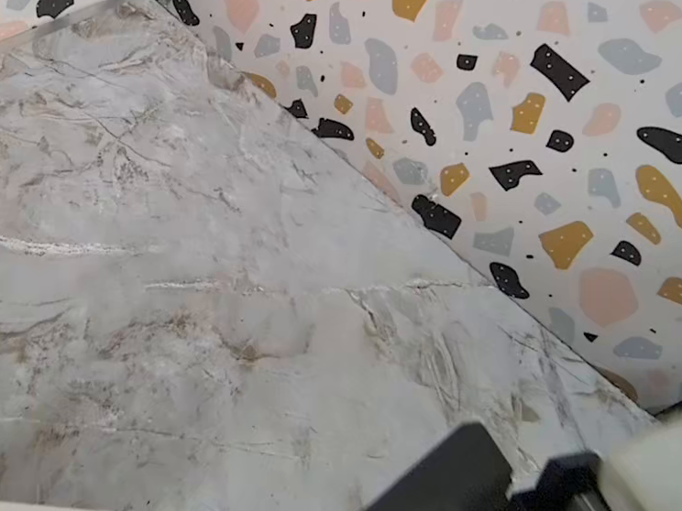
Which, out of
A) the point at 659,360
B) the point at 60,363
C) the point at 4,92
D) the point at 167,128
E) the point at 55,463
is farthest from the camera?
the point at 659,360

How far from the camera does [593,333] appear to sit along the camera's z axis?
771mm

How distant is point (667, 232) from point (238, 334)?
0.424m

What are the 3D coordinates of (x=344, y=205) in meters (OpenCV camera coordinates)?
(-0.004, -0.048, 0.664)

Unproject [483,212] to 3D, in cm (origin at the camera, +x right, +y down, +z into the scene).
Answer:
(14.3, -4.6, 75.3)

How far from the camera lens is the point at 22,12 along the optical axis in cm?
58.7

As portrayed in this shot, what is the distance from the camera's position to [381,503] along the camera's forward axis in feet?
0.670

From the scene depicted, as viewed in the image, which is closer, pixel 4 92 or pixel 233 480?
pixel 233 480

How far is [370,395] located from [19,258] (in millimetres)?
307

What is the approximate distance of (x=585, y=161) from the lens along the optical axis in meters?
0.687

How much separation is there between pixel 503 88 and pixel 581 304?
23.6 cm

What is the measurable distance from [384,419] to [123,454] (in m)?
0.221

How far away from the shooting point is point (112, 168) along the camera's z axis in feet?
1.759

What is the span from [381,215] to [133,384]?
33.6 centimetres

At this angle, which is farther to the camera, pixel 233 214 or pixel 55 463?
pixel 233 214

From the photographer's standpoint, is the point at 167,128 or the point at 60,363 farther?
the point at 167,128

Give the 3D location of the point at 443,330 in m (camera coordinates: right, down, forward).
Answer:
(0.084, 0.064, 0.631)

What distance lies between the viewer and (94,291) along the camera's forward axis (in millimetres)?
460

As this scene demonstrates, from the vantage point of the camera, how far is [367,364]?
0.562 m

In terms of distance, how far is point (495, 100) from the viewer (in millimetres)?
690

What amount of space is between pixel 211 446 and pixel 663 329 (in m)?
0.497

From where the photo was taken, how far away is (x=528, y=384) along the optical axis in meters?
0.648

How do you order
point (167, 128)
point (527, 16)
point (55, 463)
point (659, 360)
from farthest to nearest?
point (659, 360) > point (527, 16) > point (167, 128) > point (55, 463)
